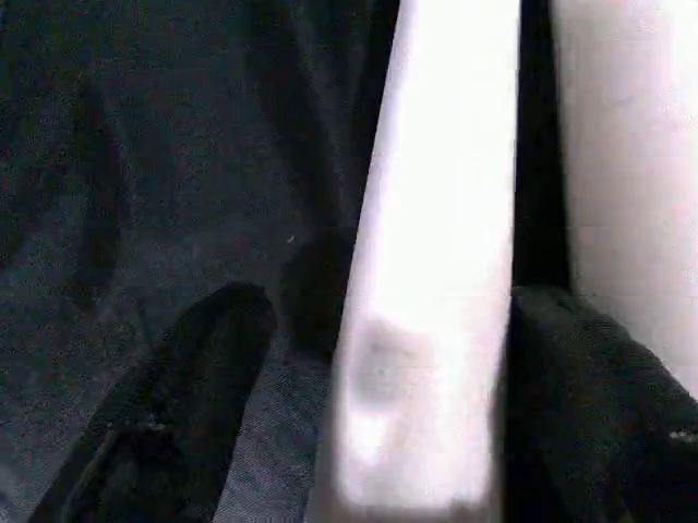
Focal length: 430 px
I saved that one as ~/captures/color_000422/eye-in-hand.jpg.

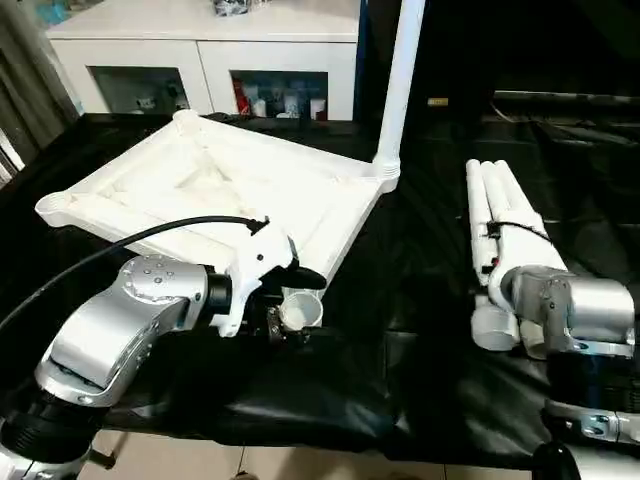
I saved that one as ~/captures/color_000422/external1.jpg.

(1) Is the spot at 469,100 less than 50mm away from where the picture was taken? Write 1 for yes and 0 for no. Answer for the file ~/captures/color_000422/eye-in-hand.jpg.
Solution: 0
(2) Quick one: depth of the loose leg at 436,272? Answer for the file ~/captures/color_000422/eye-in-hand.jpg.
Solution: Approximately 86mm.
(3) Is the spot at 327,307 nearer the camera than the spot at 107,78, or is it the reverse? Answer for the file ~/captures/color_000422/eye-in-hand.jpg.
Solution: The spot at 327,307, it seems.
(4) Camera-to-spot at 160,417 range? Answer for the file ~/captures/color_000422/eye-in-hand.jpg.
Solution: Roughly 61mm.
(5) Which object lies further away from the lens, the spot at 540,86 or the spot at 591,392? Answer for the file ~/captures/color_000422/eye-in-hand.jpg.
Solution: It would be the spot at 540,86.
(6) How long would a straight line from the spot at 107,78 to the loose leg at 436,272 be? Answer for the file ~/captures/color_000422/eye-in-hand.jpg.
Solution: They're about 155mm apart.
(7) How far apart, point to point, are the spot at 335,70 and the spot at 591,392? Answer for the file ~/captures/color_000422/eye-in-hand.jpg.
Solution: 133mm
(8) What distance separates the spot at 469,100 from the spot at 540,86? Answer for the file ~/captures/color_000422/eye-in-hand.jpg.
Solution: 48mm or so.
